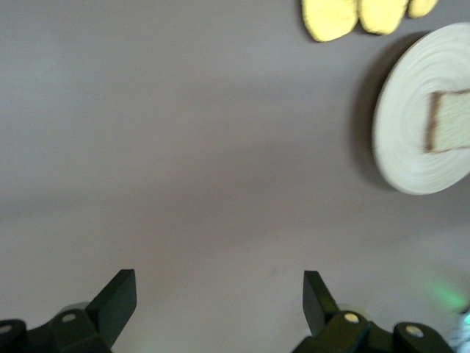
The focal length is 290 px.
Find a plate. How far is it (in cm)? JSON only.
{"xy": [435, 65], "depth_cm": 49.8}
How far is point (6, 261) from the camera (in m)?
0.410
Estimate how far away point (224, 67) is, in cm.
41.7
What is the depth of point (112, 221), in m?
0.438
